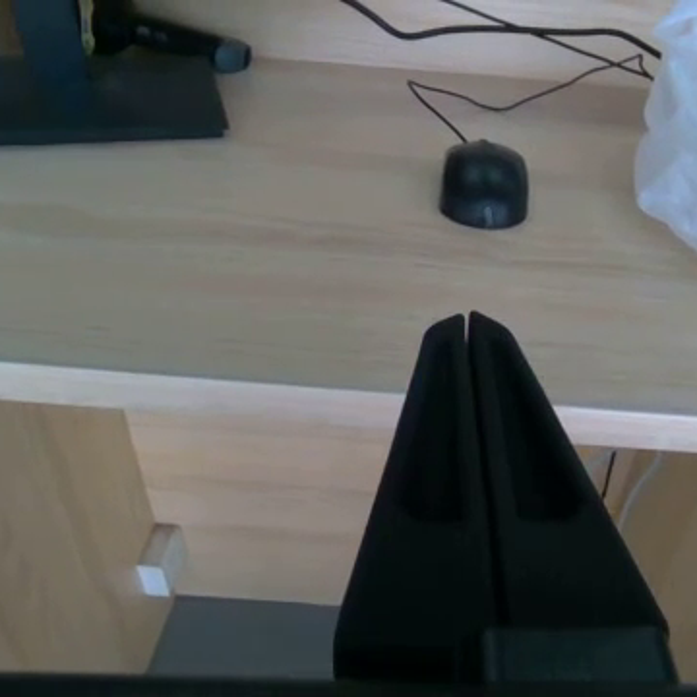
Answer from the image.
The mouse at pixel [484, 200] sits 35.9cm from the camera.
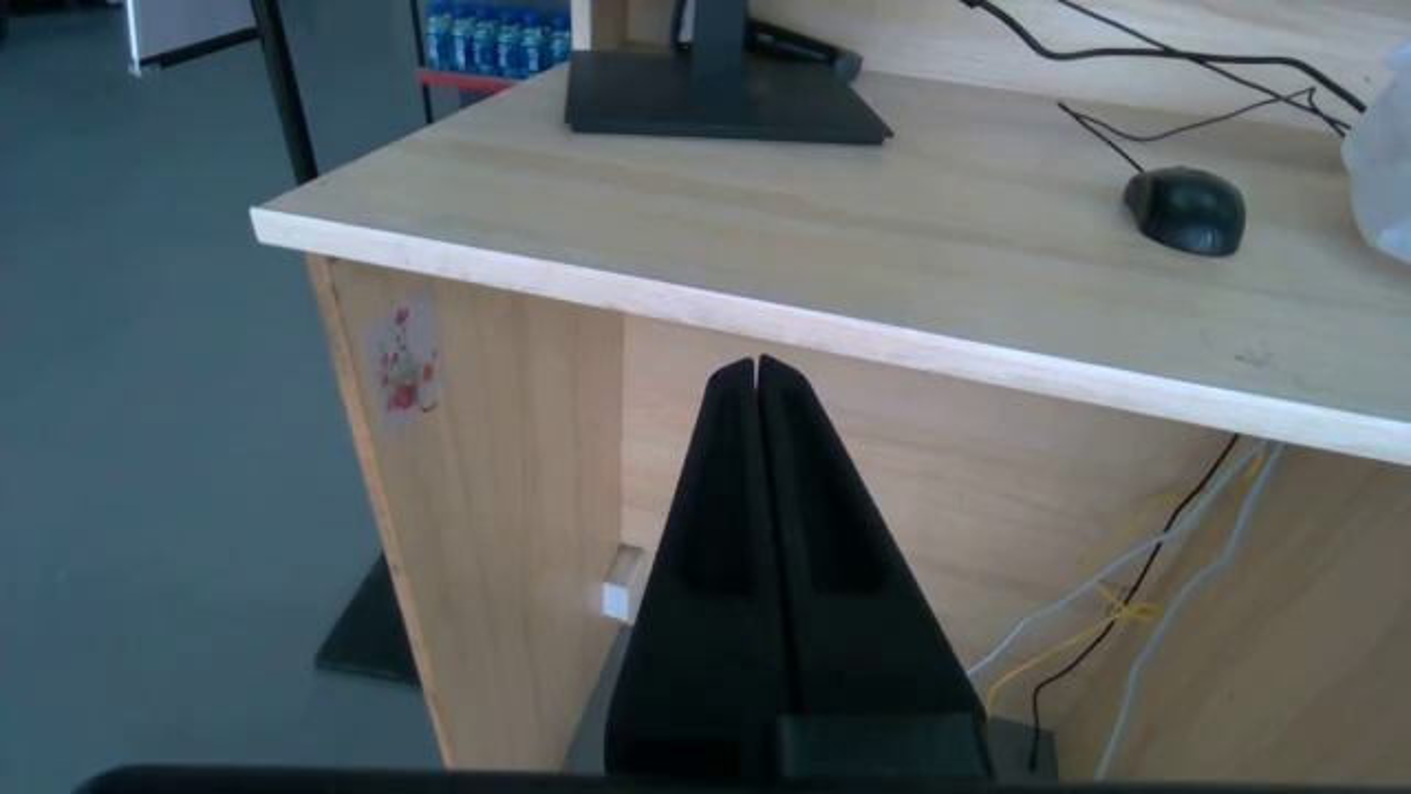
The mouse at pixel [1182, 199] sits 40.1cm from the camera.
